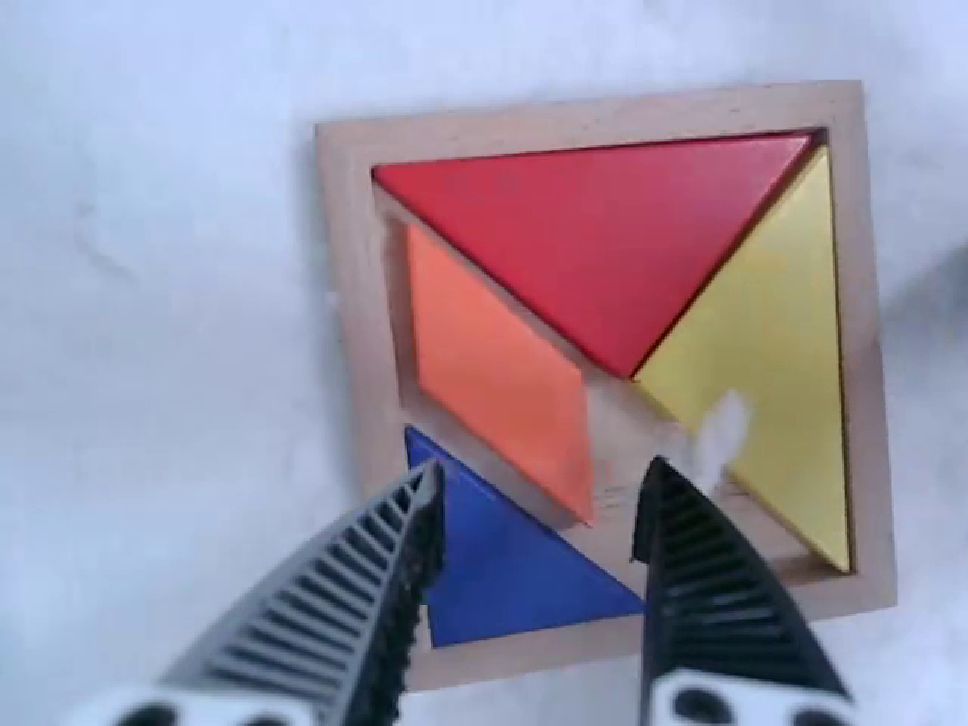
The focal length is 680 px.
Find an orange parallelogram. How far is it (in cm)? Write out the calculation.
Location: (490, 369)
Edges: (457, 418), (537, 333)
Apparent size = √((537 - 457)² + (418 - 333)²) = 117 px
Physical size ≈ 2.6 cm
Depth = focal length × physical size / apparent size = 680 × 2.6 / 117 = 15.1 cm
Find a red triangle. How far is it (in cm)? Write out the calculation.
Location: (605, 229)
Edges: (596, 147), (616, 374)
Apparent size = √((616 - 596)² + (374 - 147)²) = 228 px
Physical size ≈ 5.1 cm
Depth = focal length × physical size / apparent size = 680 × 5.1 / 228 = 15.2 cm
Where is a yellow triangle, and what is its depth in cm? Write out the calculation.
Location: (764, 363)
Edges: (640, 369), (840, 358)
Apparent size = √((840 - 640)² + (369 - 358)²) = 200 px
Physical size ≈ 4.9 cm
Depth = focal length × physical size / apparent size = 680 × 4.9 / 200 = 16.7 cm
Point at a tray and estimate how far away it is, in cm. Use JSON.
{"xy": [344, 303], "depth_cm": 14.9}
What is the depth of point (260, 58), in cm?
14.6
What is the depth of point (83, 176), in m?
0.142
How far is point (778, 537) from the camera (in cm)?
16.7
